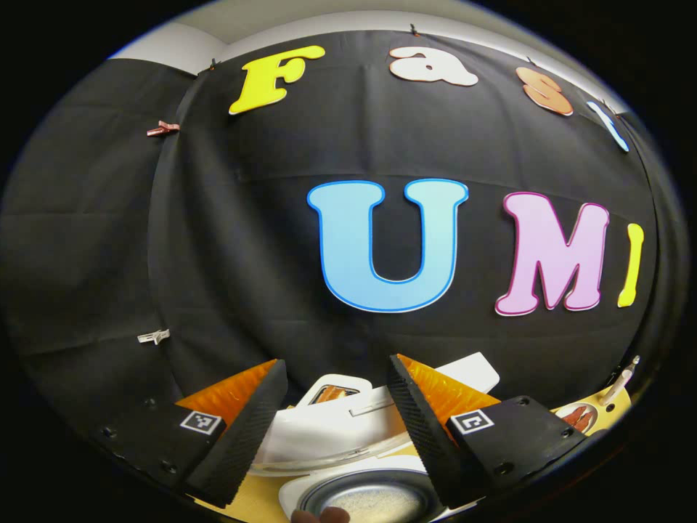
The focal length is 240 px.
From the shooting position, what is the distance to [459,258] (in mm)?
425

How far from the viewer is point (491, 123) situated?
1.218ft

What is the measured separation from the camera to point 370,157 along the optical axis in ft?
1.426

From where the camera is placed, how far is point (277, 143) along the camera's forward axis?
46.2cm

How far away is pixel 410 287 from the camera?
17.64 inches

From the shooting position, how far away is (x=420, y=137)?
411mm

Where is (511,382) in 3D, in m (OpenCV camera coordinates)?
(0.435, 0.350, 0.413)

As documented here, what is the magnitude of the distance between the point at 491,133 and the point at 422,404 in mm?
582

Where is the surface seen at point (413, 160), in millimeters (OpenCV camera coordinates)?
(135, -232, 420)

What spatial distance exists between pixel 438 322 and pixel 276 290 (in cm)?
36.1

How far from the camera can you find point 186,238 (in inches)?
20.38

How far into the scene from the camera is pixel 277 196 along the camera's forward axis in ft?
1.558

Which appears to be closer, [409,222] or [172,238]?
[409,222]

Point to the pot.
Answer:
(369, 501)

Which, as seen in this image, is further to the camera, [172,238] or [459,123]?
[172,238]

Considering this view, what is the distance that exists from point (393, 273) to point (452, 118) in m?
0.424

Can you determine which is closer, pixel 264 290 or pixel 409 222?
pixel 409 222

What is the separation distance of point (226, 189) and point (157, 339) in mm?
519
